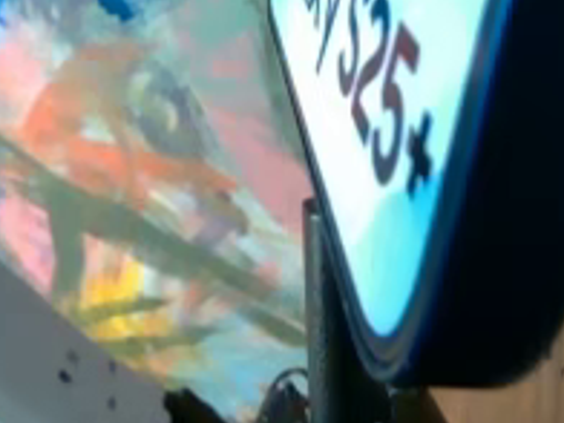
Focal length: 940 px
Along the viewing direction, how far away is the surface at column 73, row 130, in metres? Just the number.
1.178
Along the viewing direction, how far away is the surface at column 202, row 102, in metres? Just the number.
1.096
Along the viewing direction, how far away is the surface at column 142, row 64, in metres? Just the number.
1.075
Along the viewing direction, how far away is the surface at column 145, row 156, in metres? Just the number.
1.184
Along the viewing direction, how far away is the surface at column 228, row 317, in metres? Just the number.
1.381
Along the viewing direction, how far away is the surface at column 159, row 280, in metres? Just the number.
1.355
